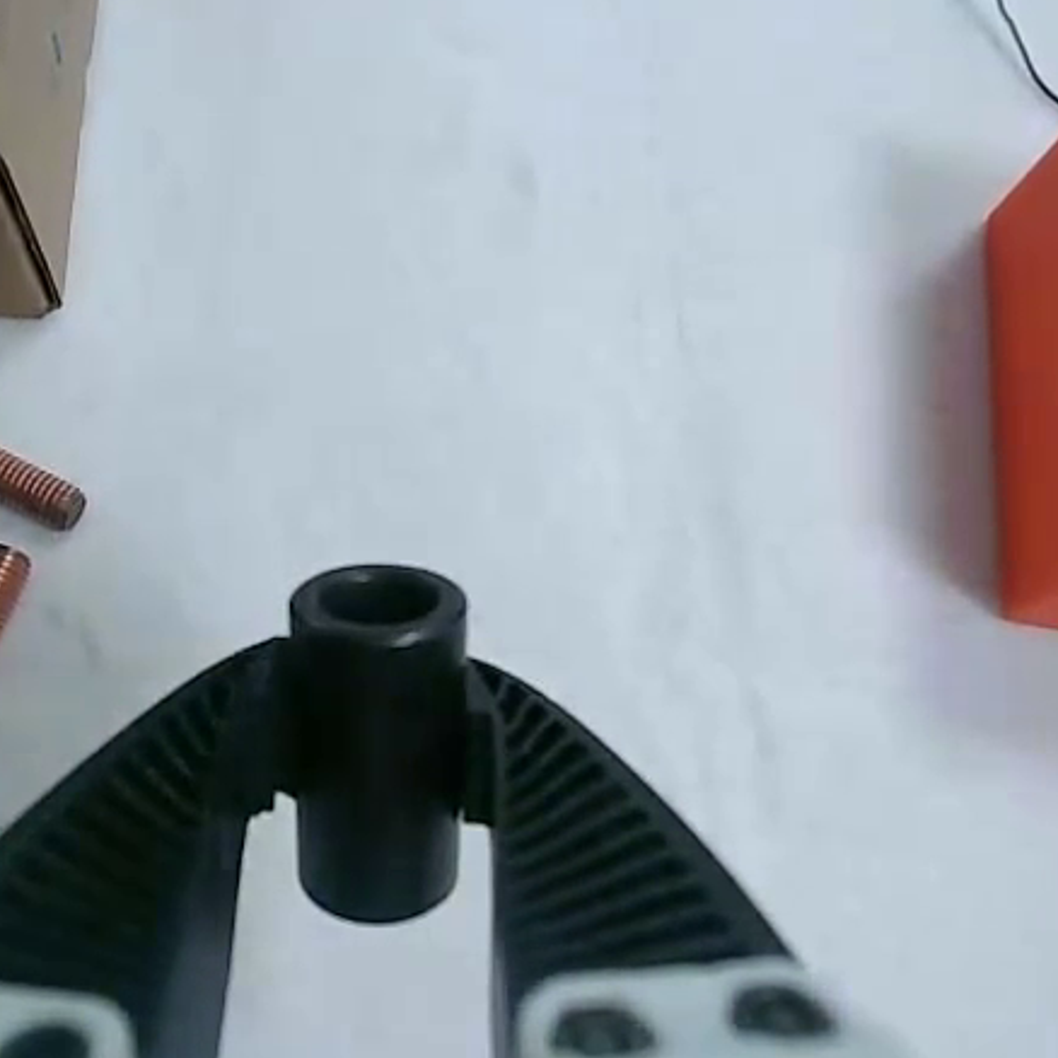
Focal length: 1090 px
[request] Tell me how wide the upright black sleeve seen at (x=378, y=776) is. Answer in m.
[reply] 0.021 metres
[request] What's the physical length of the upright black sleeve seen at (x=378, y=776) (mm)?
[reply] 44 millimetres
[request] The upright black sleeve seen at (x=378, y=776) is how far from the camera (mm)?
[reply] 125 millimetres
